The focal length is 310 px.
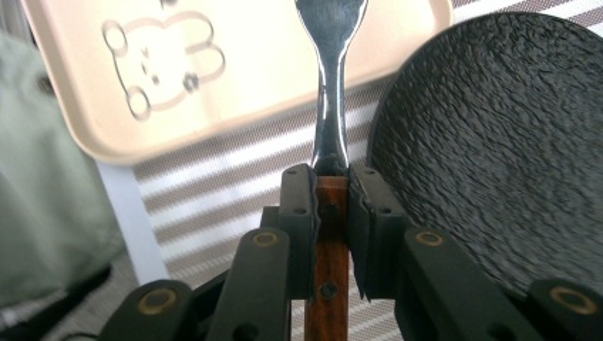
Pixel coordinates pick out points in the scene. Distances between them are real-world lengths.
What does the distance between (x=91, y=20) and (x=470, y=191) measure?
11.35 inches

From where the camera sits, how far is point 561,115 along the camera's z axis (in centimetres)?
21.8

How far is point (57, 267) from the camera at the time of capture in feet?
1.03

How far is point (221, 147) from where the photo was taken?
215 mm

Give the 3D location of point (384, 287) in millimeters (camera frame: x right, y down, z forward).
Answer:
(21, 30, 78)

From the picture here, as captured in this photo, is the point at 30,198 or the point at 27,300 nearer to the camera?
the point at 30,198

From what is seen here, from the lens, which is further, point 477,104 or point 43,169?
point 43,169

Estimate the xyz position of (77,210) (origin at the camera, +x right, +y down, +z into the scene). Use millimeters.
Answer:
(-214, 39, 294)

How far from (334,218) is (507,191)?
0.18 m

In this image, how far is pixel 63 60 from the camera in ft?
0.68

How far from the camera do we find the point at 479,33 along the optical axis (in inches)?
8.12

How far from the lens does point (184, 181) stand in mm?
213

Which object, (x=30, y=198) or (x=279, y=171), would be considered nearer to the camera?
(x=279, y=171)

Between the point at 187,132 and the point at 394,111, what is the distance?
0.461ft

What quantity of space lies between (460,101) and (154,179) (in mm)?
218

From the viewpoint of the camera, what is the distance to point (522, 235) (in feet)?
0.71

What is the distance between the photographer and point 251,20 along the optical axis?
0.22 meters

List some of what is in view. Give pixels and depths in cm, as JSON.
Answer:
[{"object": "tray", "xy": [270, 70], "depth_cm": 21.7}]
